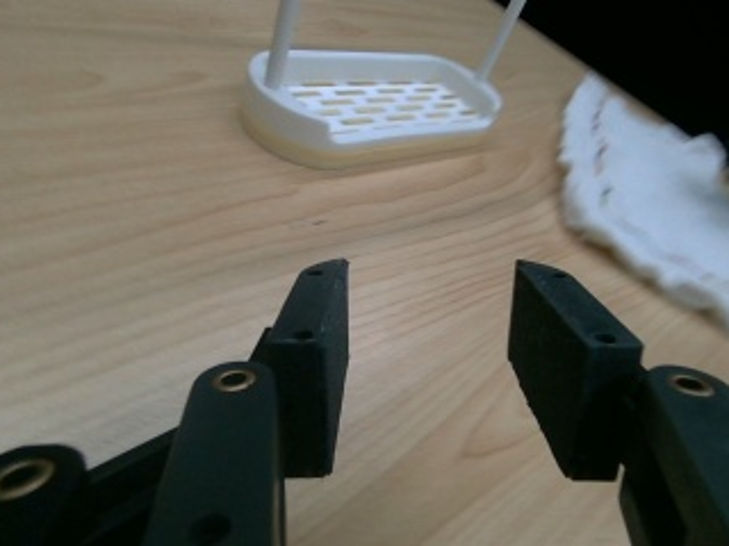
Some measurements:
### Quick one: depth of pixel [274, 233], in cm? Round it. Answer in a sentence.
That's 20 centimetres.

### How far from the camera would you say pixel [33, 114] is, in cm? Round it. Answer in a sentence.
It's 21 centimetres away.

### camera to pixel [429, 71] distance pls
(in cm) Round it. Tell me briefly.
Maybe 32 centimetres.

